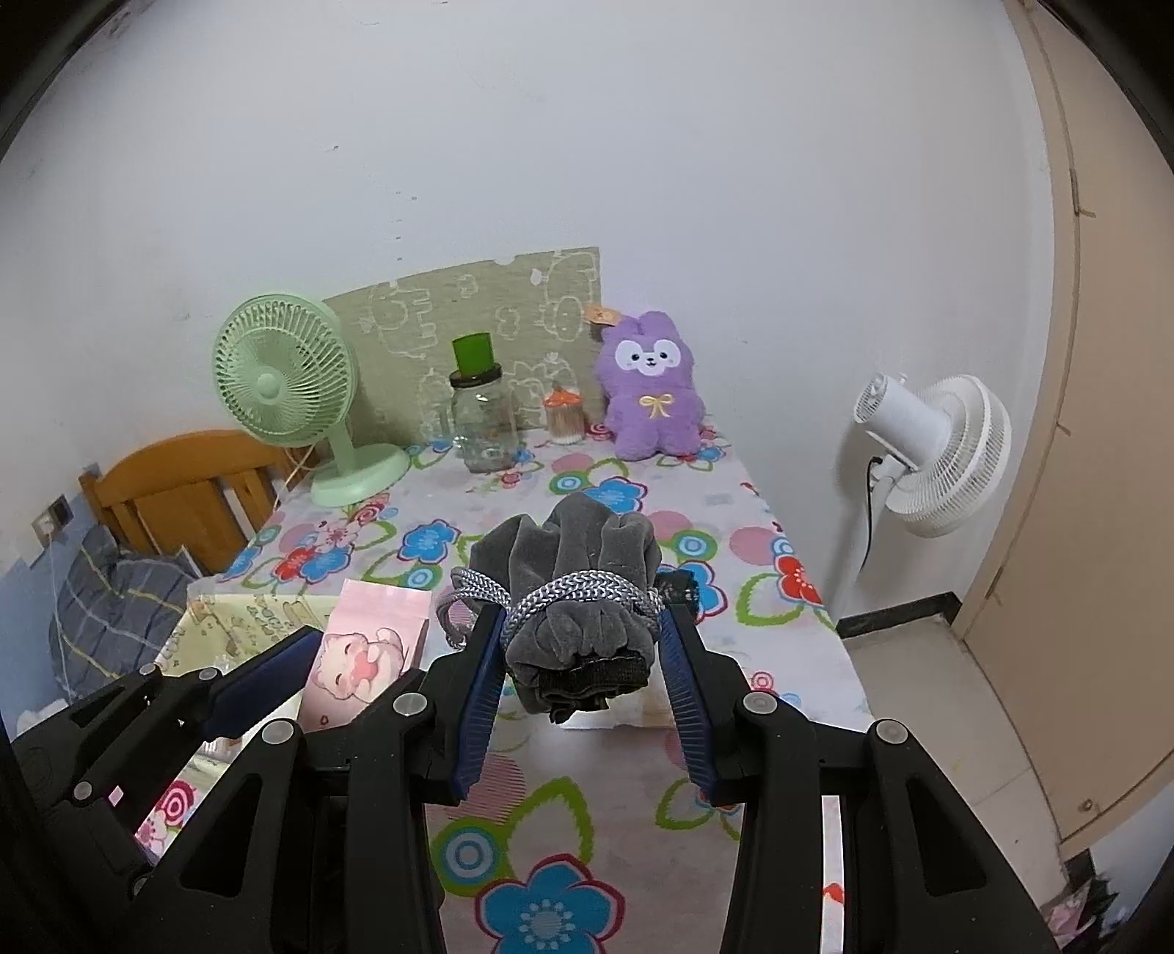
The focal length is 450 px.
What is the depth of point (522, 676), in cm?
9.7
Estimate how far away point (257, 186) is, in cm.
47.1
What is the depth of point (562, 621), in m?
0.10
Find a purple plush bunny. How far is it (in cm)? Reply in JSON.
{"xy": [646, 362], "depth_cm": 59.4}
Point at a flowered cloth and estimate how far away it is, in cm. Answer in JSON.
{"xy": [585, 842], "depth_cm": 21.8}
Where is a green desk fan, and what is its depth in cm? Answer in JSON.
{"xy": [283, 362], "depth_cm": 43.8}
